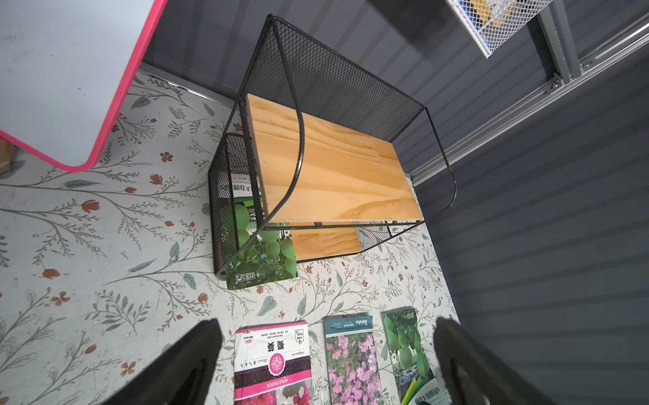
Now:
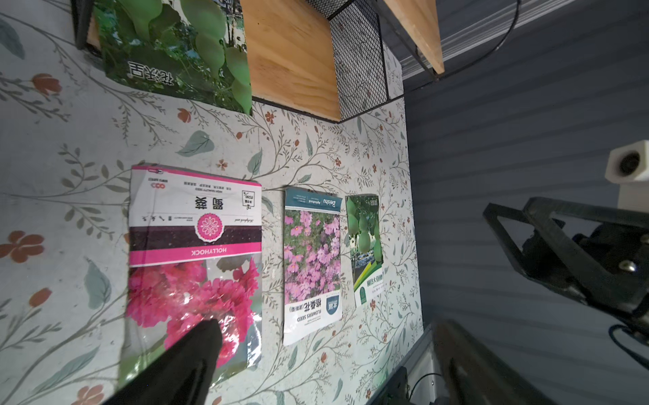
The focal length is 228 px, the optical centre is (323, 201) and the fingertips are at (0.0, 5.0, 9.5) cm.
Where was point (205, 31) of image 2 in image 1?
[269, 239]
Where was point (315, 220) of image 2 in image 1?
[351, 341]
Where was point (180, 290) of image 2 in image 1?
out of view
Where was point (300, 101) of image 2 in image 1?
[328, 251]
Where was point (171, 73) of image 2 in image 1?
[254, 272]
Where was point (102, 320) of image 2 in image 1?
out of view
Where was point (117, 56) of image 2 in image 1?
[231, 275]
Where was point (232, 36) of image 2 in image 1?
[283, 232]
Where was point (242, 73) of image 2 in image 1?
[290, 252]
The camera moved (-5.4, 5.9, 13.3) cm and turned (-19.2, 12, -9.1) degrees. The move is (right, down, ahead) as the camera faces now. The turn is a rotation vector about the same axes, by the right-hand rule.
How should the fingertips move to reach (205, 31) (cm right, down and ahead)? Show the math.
In image 1: (269, 239)
Lens distortion: small, but non-square pixels can throw off triangulation
Depth ≈ 20.2 cm
Right of the camera ≈ -10.6 cm
Down from the camera ≈ -14.2 cm
From the fingertips = (right, down, depth) - fingertips = (-10.6, -14.2, 20.2) - (0.0, 5.0, 9.5) = (-10.6, -19.2, 10.7) cm
Between the fingers? no
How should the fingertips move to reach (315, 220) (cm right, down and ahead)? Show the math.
In image 1: (351, 341)
Lens distortion: small, but non-square pixels can throw off triangulation
Depth ≈ 30.8 cm
Right of the camera ≈ -1.1 cm
Down from the camera ≈ 2.4 cm
From the fingertips = (right, down, depth) - fingertips = (-1.1, 2.4, 30.8) - (0.0, 5.0, 9.5) = (-1.1, -2.6, 21.3) cm
Between the fingers? no
